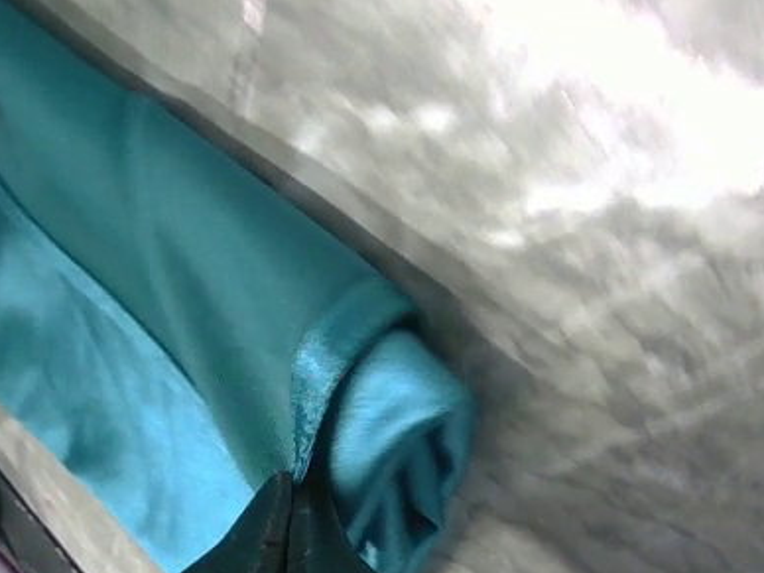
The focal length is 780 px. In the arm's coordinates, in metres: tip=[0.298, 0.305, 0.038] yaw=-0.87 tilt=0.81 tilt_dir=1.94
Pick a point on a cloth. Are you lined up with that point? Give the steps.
Cloth: pixel (81, 184)
Going straight down, the gripper lands at: (375, 443)
Gap right in the picture ≈ -0.083 m
Gap up in the picture ≈ 0.038 m
Picture right, in the arm's axes = (cos(yaw), sin(yaw)) = (cos(-0.87), sin(-0.87)) = (0.645, -0.764)
Picture up, in the arm's axes = (-sin(yaw), cos(yaw)) = (0.764, 0.645)
Move = gap right × picture right + gap up × picture up = -0.083 × (0.645, -0.764) + 0.038 × (0.764, 0.645) = (-0.025, 0.088) m
Goal = tip + move = (0.298, 0.305) + (-0.025, 0.088) = (0.273, 0.393) m
Distance to move = √((-0.025)² + 0.088²) = 0.091 m
Lined up (within 0.02 m)? 0.091 ≥ 0.02, so no
